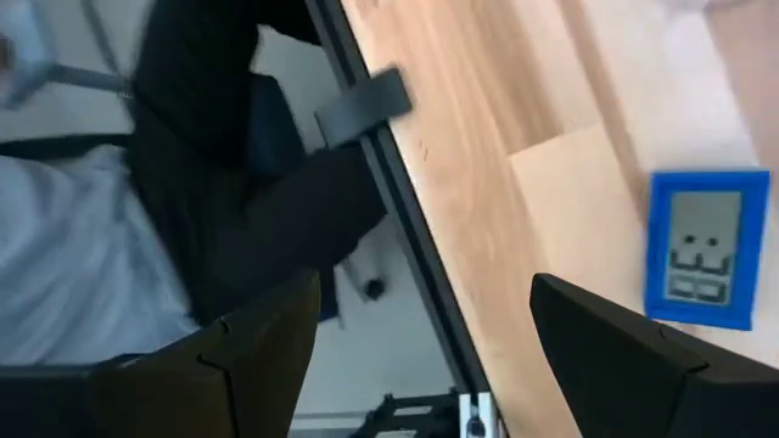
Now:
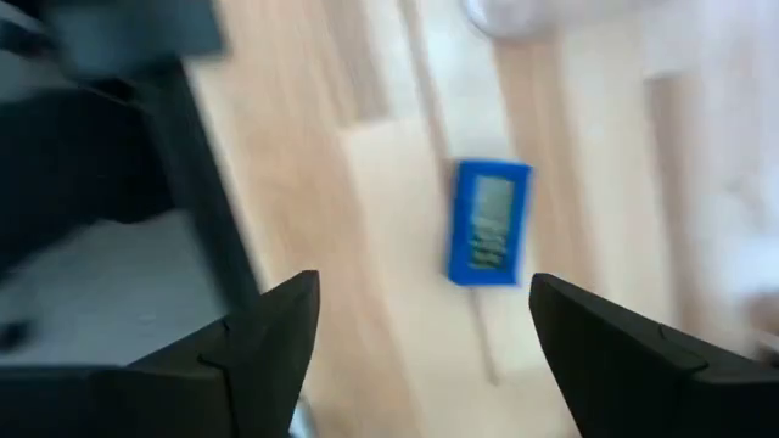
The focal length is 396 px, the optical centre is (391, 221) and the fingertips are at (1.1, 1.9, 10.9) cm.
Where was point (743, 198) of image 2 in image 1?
out of view
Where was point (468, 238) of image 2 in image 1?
[666, 264]
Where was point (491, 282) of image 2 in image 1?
[706, 321]
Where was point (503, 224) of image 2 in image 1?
[727, 247]
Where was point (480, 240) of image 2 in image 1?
[684, 267]
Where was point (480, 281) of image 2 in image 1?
[687, 318]
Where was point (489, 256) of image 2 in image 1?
[701, 287]
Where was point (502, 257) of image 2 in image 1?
[721, 289]
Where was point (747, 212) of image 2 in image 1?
out of view
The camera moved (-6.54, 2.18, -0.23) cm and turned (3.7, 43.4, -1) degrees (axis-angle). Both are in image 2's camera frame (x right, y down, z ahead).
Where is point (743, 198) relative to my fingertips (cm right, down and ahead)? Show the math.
Match in image 1: out of view, so can't triangulate
Depth ≈ 25.4 cm
Right of the camera ≈ 22.9 cm
Down from the camera ≈ -1.4 cm
From the fingertips = (right, down, depth) − fingertips = (22.9, -1.4, 25.4) − (1.1, 1.9, 10.9) = (21.8, -3.3, 14.5) cm
Between the fingers? no
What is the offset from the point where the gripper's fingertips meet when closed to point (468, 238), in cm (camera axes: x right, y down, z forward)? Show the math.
Match in image 1: (666, 264)
Lens distortion: small
Without the rotation = (666, 264) rotated by (-3.7, -43.4, 1) degrees = (331, 283)
Parallax in x = 331 − 468 = -137 px
Pixels from centre = 331 − 391 = -60 px
Depth = (focal length × move right − pixels from centre × move ahead) ÷ parallax = (396 × (-6.54) − (-60) × (-0.23)) ÷ (-137) = (-2589.84 − 13.8) ÷ (-137) = -2603.64 ÷ (-137) = 19.0 cm
Right of the camera = (x − centre x) × depth ÷ focal length = (468 − 391) × 19.0 ÷ 396 = 3.7 cm
Down from the camera = (y − centre y) × depth ÷ focal length = (238 − 221) × 19.0 ÷ 396 = 0.8 cm
From the fingertips = (right, down, depth) − fingertips = (3.7, 0.8, 19.0) − (1.1, 1.9, 10.9) = (2.6, -1.1, 8.1) cm
Between the fingers? no
